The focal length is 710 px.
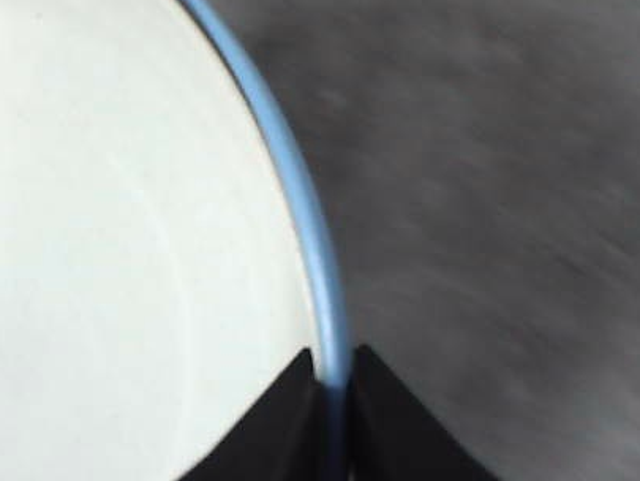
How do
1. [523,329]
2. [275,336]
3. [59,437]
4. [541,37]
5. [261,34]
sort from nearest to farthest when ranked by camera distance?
[275,336]
[59,437]
[523,329]
[541,37]
[261,34]

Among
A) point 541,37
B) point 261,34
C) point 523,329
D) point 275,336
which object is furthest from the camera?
point 261,34

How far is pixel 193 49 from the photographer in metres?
0.121

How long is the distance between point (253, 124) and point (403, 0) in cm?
19.0

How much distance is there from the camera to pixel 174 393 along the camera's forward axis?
141 mm

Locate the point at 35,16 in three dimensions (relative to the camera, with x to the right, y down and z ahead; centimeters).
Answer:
(-5.5, -4.3, 13.8)

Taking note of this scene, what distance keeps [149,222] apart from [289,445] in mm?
63

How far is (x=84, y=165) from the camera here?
0.141 meters

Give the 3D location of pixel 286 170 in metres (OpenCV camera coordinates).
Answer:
(-0.005, -0.011, 0.110)

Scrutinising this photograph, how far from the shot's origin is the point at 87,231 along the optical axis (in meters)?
0.143

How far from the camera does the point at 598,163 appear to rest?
23.7cm

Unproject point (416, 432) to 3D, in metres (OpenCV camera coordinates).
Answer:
(0.012, 0.024, 0.092)

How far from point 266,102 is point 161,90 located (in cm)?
2.8

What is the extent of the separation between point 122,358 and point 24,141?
1.89 inches

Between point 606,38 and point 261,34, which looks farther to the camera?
point 261,34

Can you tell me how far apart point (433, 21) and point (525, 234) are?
93mm

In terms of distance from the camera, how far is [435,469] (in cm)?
8.3

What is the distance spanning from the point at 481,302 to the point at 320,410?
0.143 m

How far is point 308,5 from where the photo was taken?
298 mm

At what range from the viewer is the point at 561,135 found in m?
0.244

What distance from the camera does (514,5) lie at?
0.262 m

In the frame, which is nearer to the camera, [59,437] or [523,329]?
[59,437]

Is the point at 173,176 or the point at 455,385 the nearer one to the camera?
the point at 173,176
